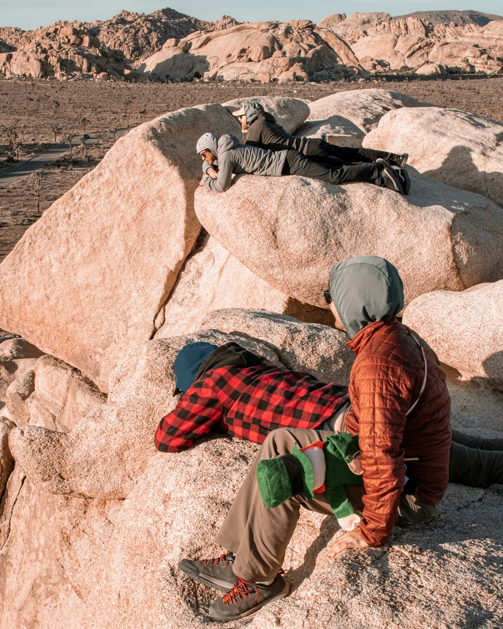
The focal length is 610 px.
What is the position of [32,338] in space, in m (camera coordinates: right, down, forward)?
(-2.77, 0.30, 7.71)

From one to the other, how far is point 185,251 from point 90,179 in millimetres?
1433

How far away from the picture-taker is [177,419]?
3.48 meters

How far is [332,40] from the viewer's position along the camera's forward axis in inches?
2452

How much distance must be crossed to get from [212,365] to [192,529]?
0.93m

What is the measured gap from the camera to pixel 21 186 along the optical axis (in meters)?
21.0

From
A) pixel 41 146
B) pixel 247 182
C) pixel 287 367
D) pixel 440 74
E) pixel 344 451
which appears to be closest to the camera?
pixel 344 451

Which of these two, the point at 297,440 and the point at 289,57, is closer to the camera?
the point at 297,440

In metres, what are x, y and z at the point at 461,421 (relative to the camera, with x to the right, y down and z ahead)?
(1.60, 0.82, 4.64)

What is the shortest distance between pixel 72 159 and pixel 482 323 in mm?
22268

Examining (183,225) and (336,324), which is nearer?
(336,324)

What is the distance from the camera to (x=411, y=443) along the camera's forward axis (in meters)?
2.64

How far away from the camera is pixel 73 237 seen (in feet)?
23.8

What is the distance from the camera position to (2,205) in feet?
61.5

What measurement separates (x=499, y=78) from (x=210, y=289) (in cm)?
4451

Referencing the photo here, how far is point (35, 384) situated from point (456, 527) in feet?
18.2

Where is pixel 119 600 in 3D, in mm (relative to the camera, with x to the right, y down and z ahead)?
(-721, 1564, 3332)

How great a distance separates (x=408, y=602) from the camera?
2336 mm

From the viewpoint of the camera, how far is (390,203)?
6.48m

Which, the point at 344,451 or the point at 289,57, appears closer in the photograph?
the point at 344,451

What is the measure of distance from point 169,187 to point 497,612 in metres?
5.76

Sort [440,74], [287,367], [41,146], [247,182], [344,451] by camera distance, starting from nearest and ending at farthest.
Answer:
1. [344,451]
2. [287,367]
3. [247,182]
4. [41,146]
5. [440,74]

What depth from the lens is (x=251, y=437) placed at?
3408mm
